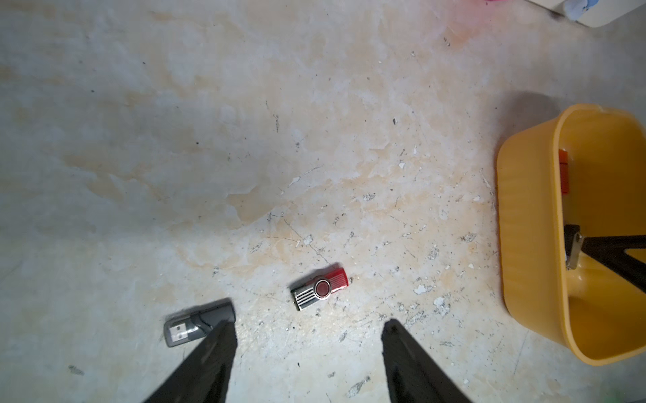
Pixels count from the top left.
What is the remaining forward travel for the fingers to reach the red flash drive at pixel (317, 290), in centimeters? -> 9.0 cm
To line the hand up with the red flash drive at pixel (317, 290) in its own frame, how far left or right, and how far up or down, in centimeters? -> right by 0.3 cm, then down by 7.5 cm
